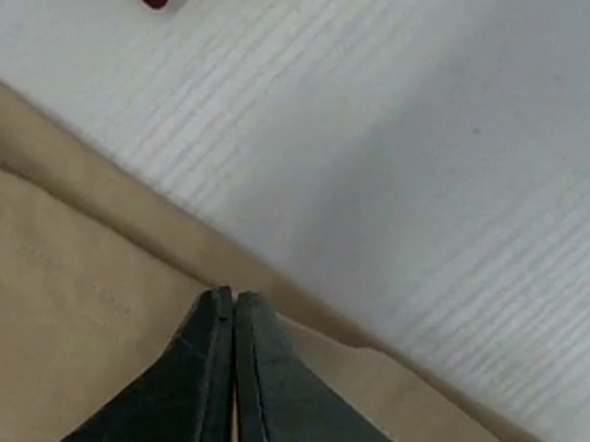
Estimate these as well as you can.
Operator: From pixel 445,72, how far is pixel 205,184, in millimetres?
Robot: 60 millimetres or so.
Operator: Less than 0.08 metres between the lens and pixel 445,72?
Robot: no
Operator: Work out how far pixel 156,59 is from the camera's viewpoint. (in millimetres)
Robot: 190 millimetres or so.
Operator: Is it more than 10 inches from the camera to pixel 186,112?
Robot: no
